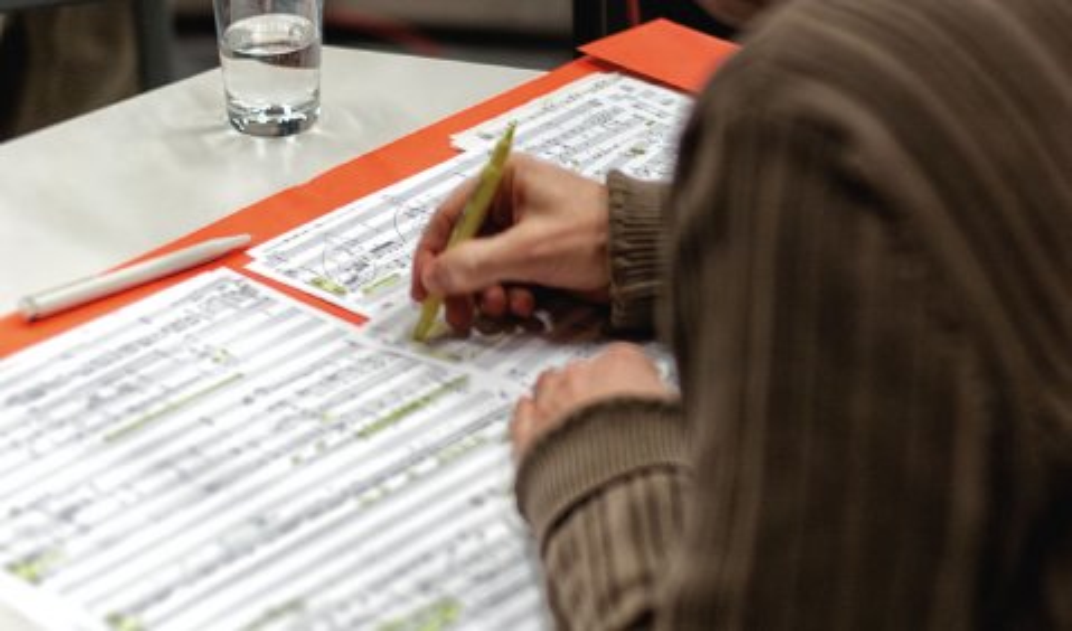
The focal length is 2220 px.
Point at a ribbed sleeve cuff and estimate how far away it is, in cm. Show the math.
Pixel: (596, 455)
Endpoints: (518, 500), (679, 410)
Span in pixels = sqrt((679 - 518)**2 + (500 - 410)**2) = 184 px
Real span ~ 8.7 cm
Depth = focal length * real span / span in pixels = 2220 * 8.7 / 184 = 105.0 cm
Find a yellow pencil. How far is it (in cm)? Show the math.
Pixel: (471, 222)
Endpoints: (417, 341), (513, 124)
Span in pixels = sqrt((513 - 417)**2 + (341 - 124)**2) = 237 px
Real span ~ 13.7 cm
Depth = focal length * real span / span in pixels = 2220 * 13.7 / 237 = 128.3 cm
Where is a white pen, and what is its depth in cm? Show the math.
Pixel: (126, 278)
Endpoints: (19, 312), (249, 238)
Span in pixels = sqrt((249 - 19)**2 + (312 - 238)**2) = 242 px
Real span ~ 13.7 cm
Depth = focal length * real span / span in pixels = 2220 * 13.7 / 242 = 125.7 cm
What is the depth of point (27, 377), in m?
1.192
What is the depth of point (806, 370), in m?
0.855
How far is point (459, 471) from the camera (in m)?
1.130
